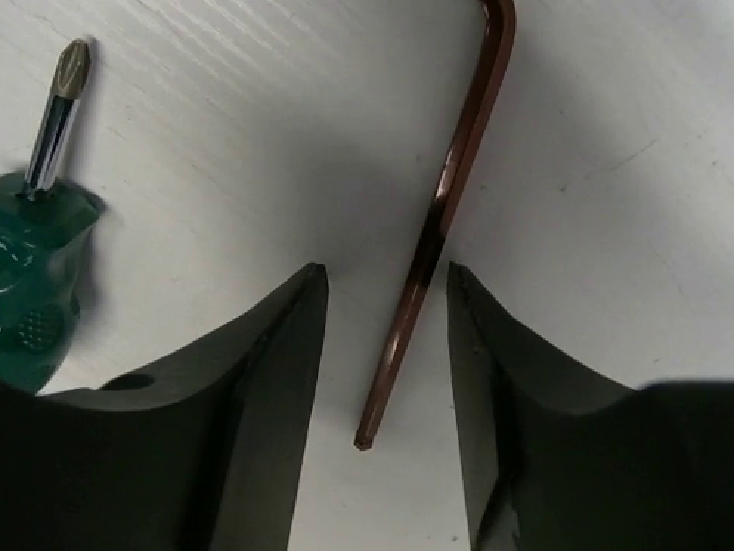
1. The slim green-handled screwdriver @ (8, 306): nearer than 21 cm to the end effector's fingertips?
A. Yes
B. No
A
